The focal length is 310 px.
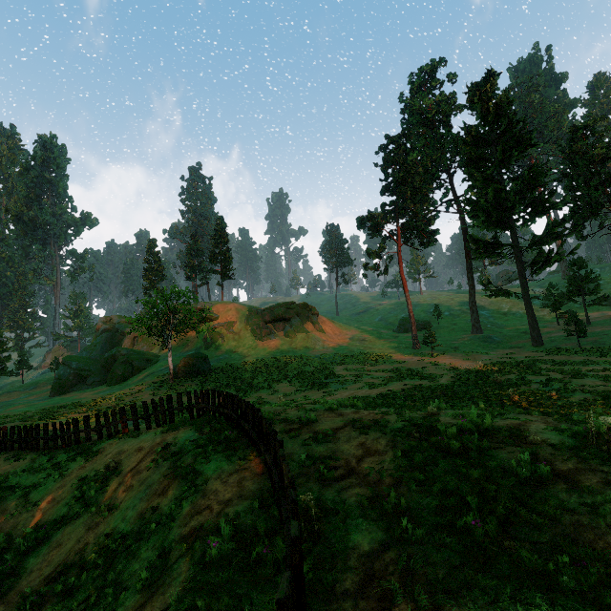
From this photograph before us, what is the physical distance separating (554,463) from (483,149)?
45.4 m

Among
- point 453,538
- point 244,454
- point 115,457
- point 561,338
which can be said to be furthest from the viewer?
point 561,338

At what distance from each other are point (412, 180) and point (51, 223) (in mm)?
88933

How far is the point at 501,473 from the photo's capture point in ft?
17.1

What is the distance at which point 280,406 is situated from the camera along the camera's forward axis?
12508 mm

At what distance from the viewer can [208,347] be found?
4528cm

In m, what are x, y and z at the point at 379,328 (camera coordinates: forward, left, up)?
(57.84, -14.01, -4.43)

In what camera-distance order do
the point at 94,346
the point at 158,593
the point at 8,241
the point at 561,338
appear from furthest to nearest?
the point at 8,241, the point at 94,346, the point at 561,338, the point at 158,593

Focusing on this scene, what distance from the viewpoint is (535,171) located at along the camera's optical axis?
3353 cm

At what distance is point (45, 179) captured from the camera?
7831 cm

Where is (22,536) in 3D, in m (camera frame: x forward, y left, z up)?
(9.63, 8.93, -7.27)

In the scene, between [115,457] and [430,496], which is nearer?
[430,496]

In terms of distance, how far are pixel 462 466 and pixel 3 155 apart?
117508 millimetres

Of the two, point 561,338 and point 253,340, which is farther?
point 253,340

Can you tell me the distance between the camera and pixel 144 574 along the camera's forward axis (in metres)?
5.09

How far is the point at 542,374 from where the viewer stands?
64.5ft

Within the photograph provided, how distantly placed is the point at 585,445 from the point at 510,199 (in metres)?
33.7

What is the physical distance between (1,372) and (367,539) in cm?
6673

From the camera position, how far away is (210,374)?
113ft

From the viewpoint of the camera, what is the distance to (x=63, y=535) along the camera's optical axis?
8.80 metres

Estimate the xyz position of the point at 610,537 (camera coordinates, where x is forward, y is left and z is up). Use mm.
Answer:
(3570, -3565, -2717)

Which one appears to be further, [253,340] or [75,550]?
[253,340]

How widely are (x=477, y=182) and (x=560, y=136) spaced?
57.1m
